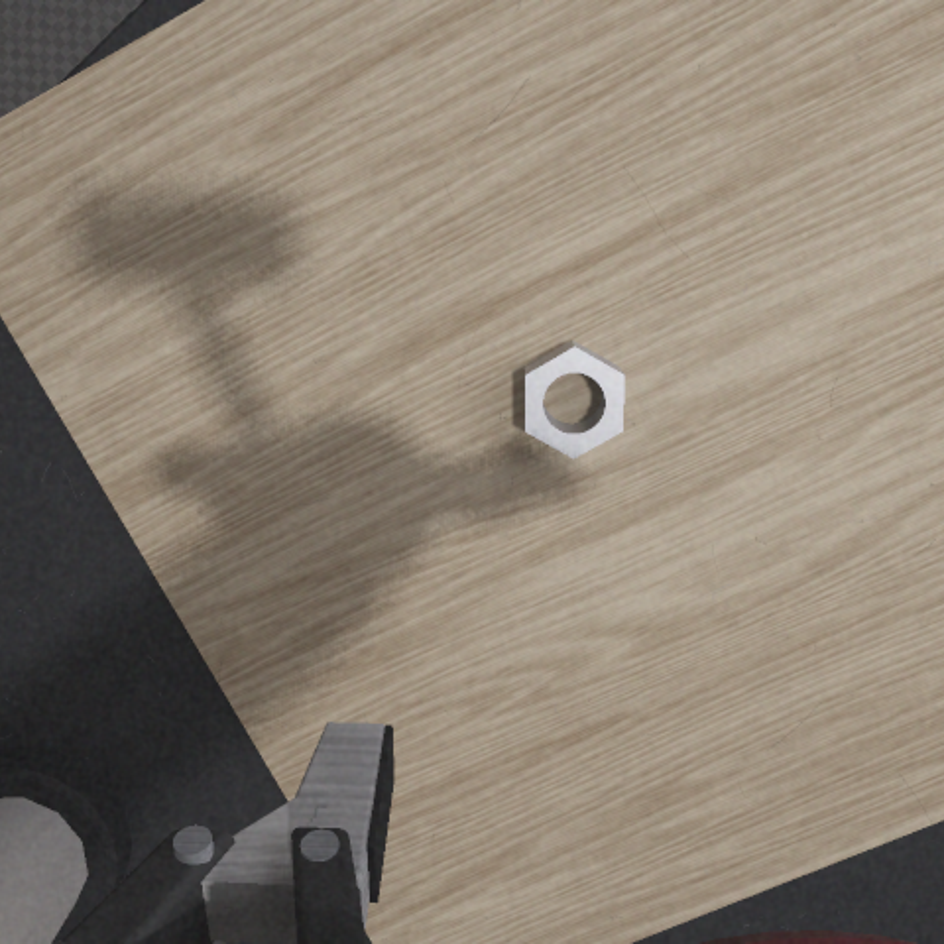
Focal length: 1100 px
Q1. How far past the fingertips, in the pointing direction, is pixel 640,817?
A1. 250 mm.

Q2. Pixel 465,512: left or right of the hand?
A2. Left.

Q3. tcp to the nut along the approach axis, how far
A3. 274 mm.

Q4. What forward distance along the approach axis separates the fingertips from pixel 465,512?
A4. 284 mm.

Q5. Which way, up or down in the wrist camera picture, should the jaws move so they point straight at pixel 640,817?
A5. Down.

